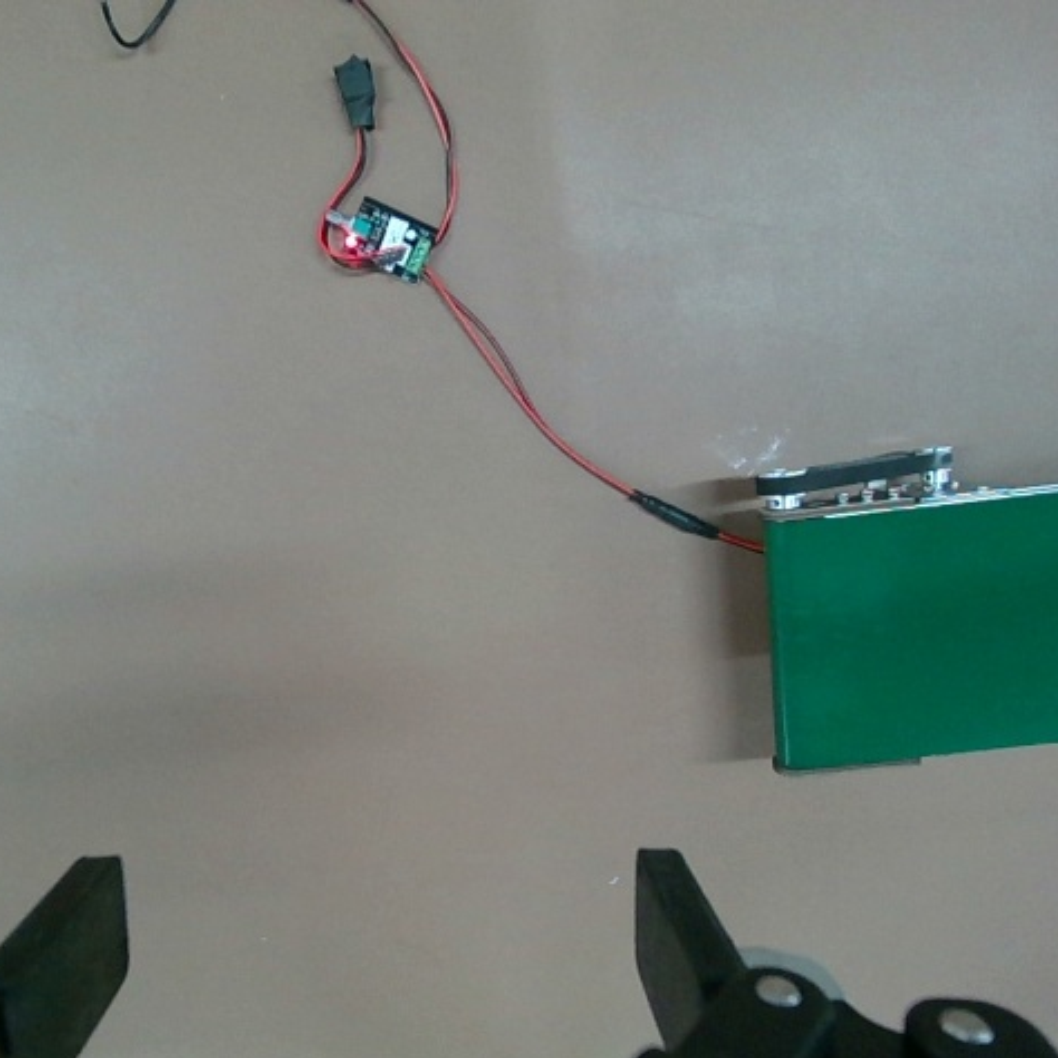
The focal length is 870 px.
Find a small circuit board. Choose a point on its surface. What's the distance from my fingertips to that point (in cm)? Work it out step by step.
Where the fingertips would meet: at (385, 872), depth ≈ 16.4 cm
Small circuit board: at (400, 239), depth ≈ 51.5 cm
Ahead = object depth - fingertip depth = 51.5 - 16.4 = 35.1 cm
Right of the fingertips ≈ -1.3 cm
Down from the fingertips ≈ -24.4 cm
Straight-line distance = √(ahead² + right² + down²) = √(35.1² + (-1.3)² + (-24.4)²) = 42.8 cm
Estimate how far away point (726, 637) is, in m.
0.56
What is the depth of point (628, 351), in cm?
53.4
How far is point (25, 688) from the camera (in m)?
0.58
